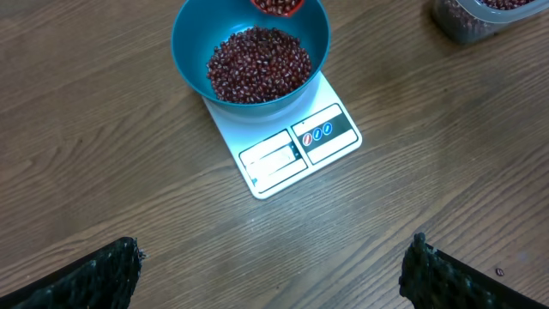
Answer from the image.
Your fingertips get to the blue bowl seen at (210,20) if you move the hand 7.8 centimetres left, 7.1 centimetres up and 30.2 centimetres forward.
The side of the gripper that the white scale seen at (285,142) is on is the right.
To be level with the white scale seen at (285,142), the gripper must still advance 24.5 centimetres.
